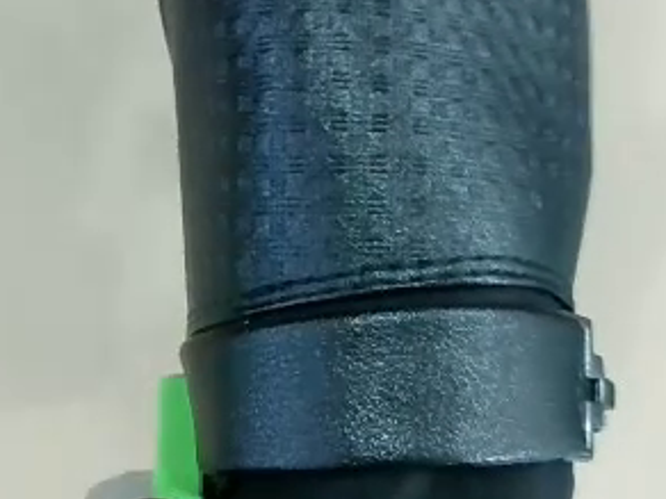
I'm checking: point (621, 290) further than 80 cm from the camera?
No.
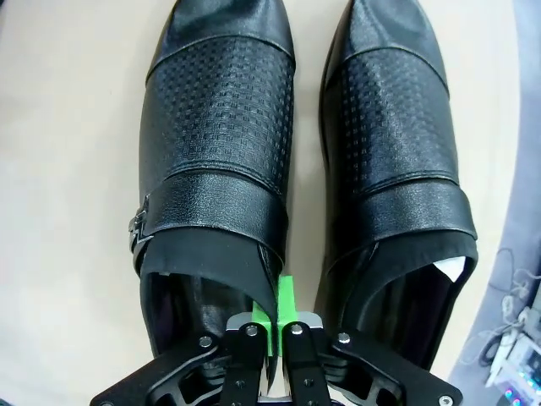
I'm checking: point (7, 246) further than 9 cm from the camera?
Yes.
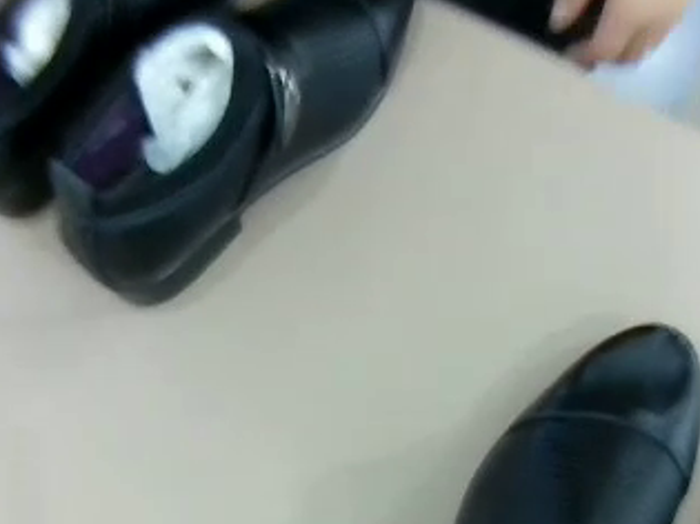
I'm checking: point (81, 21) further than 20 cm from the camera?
Yes.
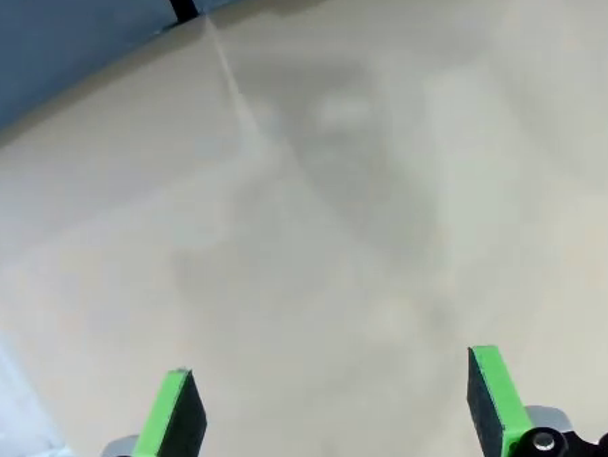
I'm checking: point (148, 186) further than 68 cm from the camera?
No.
